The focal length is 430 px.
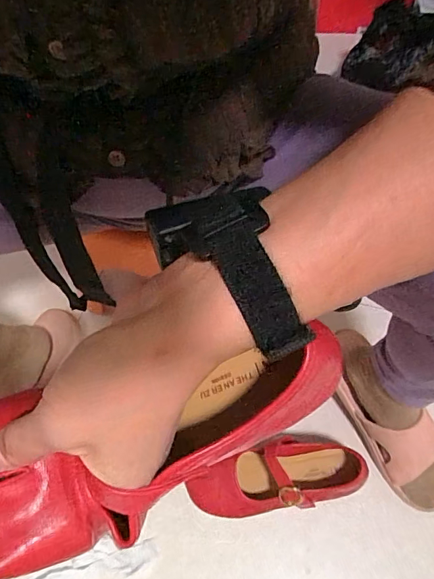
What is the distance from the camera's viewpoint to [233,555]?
59.2 centimetres

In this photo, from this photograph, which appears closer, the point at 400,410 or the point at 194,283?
the point at 194,283

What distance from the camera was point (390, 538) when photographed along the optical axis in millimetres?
600

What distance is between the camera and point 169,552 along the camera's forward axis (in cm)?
59.7

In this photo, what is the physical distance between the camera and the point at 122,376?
170 mm

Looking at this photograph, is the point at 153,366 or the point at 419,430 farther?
the point at 419,430

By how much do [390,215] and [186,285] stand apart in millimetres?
88

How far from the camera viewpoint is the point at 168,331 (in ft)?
0.563

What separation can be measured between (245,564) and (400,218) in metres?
0.578

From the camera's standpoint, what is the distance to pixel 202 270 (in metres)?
0.183

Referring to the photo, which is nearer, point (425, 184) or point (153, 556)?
point (425, 184)

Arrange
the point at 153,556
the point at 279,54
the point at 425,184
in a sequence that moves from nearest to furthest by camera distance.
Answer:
the point at 425,184, the point at 279,54, the point at 153,556

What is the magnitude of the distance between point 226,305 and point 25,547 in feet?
0.508

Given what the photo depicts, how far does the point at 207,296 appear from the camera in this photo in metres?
0.174

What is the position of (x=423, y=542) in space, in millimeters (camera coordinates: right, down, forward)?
(289, 353, 599)

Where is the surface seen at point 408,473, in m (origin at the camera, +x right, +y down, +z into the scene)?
(0.267, 0.257, 0.601)

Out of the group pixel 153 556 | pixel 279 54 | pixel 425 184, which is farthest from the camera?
pixel 153 556

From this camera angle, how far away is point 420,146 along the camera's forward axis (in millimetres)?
170

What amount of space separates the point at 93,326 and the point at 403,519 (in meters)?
0.577

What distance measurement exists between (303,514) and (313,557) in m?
0.052

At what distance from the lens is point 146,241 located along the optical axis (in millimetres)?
526

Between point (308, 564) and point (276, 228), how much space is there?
22.51 inches

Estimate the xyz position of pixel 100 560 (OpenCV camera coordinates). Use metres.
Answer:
(-0.159, 0.372, 0.589)
